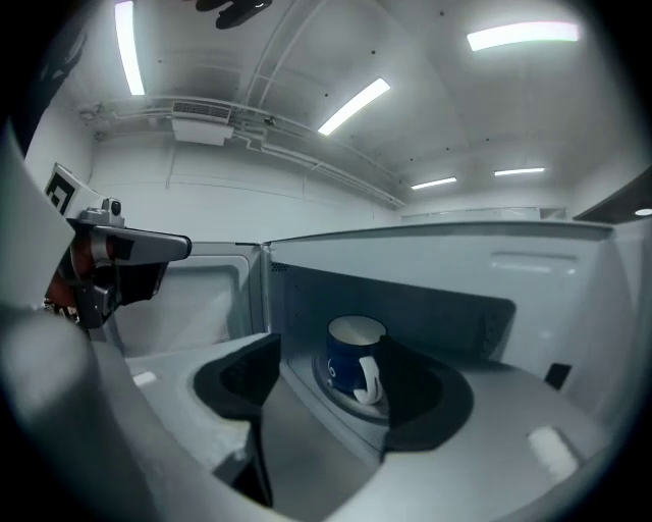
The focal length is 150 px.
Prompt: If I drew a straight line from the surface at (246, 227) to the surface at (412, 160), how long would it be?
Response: approx 5.09 m

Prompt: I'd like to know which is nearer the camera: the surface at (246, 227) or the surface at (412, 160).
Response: The surface at (246, 227).

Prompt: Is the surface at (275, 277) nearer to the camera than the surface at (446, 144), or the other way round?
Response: That's the surface at (275, 277).

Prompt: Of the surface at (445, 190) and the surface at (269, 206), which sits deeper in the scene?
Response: The surface at (445, 190), by depth.

